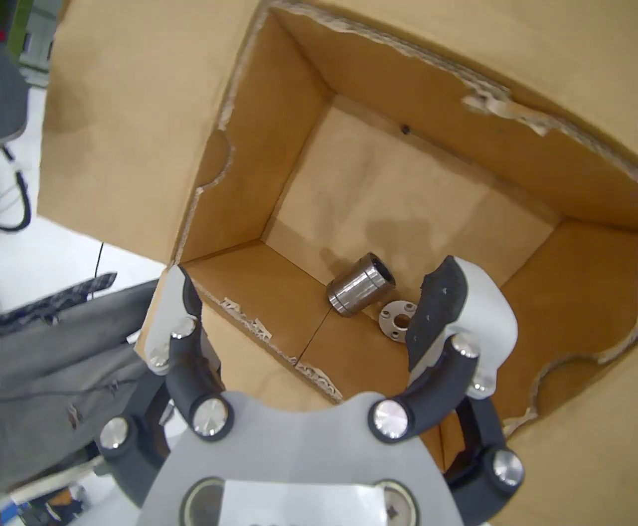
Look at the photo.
In this image, the depth of the metal cylinder at <369, 280> is roughly 0.27 metres.
The metal cylinder at <369, 280> measures 0.05 metres across.
Measured along its longest side, the metal cylinder at <369, 280> is about 0.08 metres.
